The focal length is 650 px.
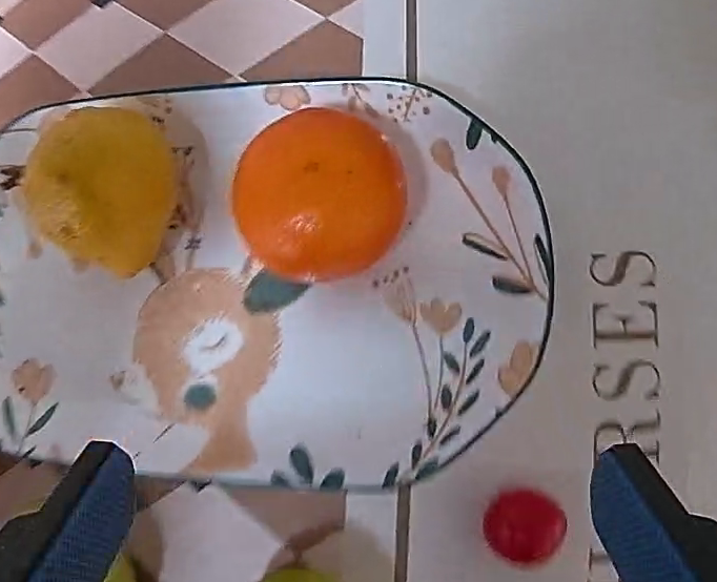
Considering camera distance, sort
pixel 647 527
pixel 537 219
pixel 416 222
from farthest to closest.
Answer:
pixel 416 222, pixel 537 219, pixel 647 527

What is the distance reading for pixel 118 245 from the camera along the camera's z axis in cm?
23.5

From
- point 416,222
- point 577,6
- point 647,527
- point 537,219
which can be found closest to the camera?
point 647,527

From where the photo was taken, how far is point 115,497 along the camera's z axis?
0.107 m

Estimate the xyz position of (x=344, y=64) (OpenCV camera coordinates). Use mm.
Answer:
(-7, -104, 287)

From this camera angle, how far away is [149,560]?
0.819 ft

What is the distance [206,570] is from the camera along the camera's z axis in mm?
246

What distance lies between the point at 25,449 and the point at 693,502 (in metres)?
0.273

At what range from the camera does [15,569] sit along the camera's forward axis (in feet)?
0.250

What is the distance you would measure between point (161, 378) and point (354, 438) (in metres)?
0.084

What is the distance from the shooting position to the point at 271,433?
0.241m

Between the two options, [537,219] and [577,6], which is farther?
[577,6]

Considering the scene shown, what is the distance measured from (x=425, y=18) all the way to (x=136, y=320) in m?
0.190

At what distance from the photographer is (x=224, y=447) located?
23.8 cm

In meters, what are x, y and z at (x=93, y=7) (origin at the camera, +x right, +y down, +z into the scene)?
(-0.147, -0.156, 0.314)

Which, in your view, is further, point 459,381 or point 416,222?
point 416,222

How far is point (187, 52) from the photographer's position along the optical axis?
0.299 meters

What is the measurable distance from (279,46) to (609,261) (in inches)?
7.05

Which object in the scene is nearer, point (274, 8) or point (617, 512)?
point (617, 512)

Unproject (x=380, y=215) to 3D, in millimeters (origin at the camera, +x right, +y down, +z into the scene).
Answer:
(7, -25, 220)

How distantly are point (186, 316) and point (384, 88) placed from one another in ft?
0.402

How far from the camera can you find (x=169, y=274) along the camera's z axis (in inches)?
10.49

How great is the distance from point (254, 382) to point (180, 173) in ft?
0.321
